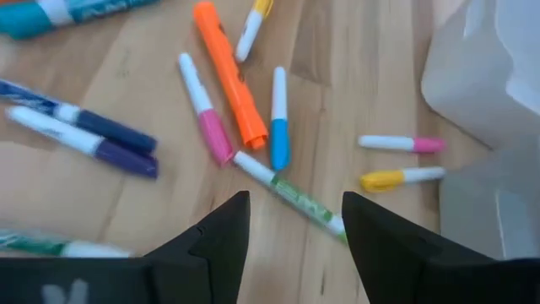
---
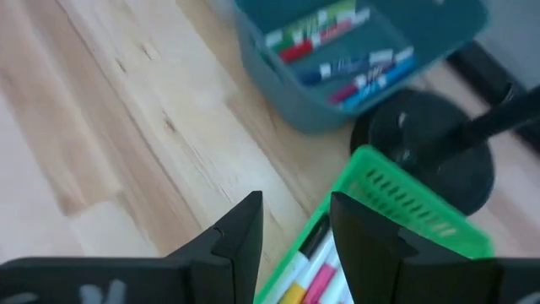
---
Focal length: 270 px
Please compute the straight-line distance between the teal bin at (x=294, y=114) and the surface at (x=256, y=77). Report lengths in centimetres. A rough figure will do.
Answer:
6
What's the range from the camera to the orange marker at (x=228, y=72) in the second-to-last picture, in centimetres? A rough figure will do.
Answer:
20
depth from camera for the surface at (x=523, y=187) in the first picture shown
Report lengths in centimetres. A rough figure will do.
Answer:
17
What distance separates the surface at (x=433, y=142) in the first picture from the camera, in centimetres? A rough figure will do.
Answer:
24
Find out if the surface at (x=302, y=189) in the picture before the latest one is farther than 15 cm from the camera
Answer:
Yep
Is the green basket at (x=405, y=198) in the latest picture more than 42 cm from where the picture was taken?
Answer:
Nope
